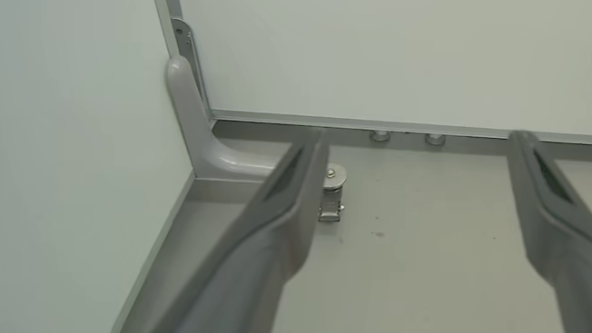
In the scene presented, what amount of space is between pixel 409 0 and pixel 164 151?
0.357 m

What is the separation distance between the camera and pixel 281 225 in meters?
0.085

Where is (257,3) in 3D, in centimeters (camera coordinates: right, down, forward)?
(-5.1, -22.0, 60.1)

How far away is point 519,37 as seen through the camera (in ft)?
1.831

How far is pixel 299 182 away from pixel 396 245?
0.576 m

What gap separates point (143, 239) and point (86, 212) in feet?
0.378

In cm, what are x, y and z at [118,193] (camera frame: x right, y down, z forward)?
(-16.8, 2.4, 48.5)

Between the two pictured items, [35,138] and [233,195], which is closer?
[35,138]

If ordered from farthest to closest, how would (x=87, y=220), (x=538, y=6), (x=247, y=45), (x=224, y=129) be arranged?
(x=224, y=129) → (x=247, y=45) → (x=538, y=6) → (x=87, y=220)

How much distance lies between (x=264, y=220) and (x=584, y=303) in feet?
0.184

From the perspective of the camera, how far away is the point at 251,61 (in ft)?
2.192

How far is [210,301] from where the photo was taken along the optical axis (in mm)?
73

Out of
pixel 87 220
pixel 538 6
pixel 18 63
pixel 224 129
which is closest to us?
pixel 18 63

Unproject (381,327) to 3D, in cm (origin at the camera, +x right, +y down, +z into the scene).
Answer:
(10.7, 19.9, 56.0)

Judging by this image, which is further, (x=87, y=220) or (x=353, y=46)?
(x=353, y=46)

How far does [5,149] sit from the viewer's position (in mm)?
339

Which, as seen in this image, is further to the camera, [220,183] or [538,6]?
[220,183]

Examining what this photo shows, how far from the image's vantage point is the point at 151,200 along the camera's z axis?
1.812ft

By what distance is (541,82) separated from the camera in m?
0.601

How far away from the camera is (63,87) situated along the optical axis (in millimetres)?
384

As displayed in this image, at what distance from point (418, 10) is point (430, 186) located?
0.964ft

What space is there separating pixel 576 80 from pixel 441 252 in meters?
0.333

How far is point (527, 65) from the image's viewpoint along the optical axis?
1.923ft
